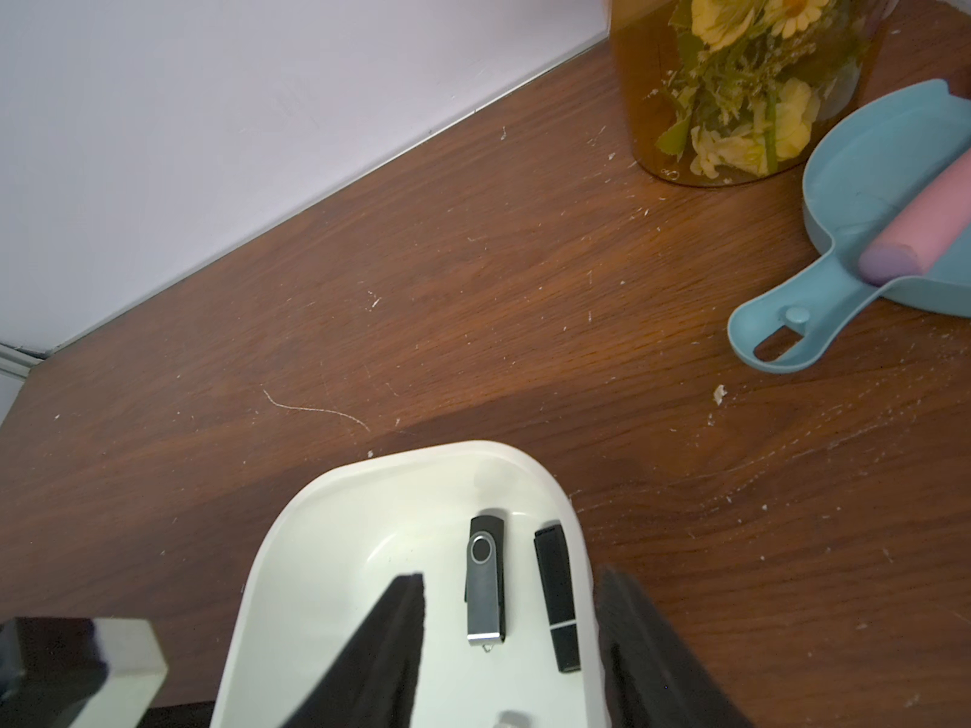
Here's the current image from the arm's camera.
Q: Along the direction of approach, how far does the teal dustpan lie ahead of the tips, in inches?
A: 7.9
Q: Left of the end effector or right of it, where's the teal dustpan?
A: right
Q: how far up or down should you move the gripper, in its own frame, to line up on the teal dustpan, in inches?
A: up by 3.3
